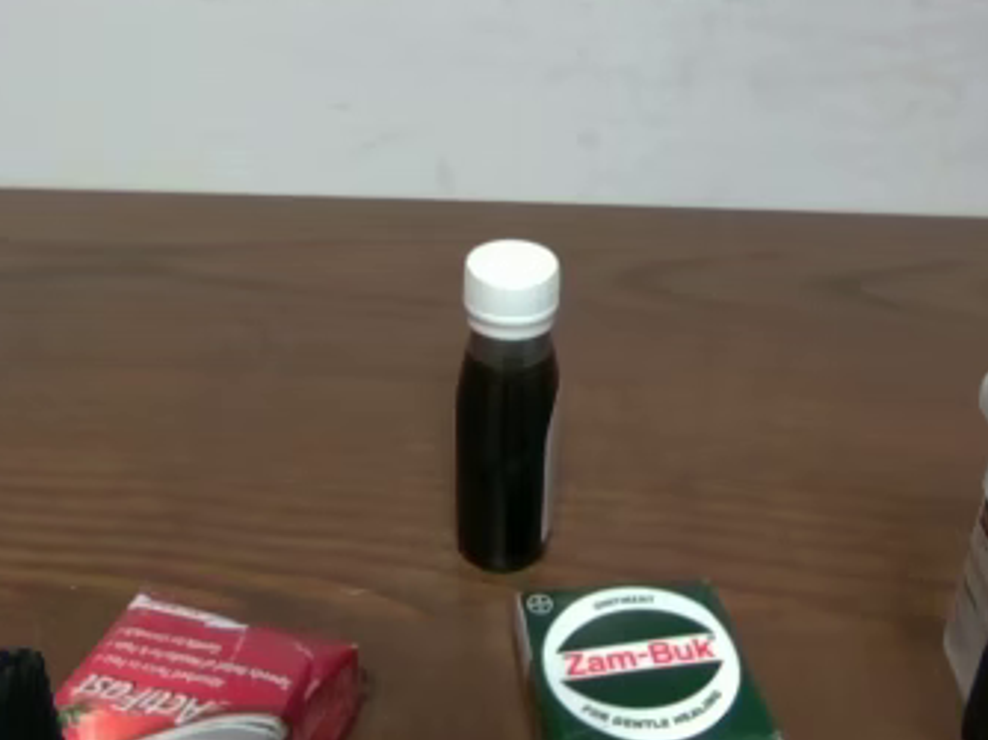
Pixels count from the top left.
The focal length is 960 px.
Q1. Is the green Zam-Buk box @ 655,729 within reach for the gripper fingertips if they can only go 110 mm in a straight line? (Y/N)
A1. N

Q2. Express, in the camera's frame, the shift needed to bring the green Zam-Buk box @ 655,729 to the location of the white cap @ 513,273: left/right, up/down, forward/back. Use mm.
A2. 38 mm left, 125 mm up and 31 mm forward

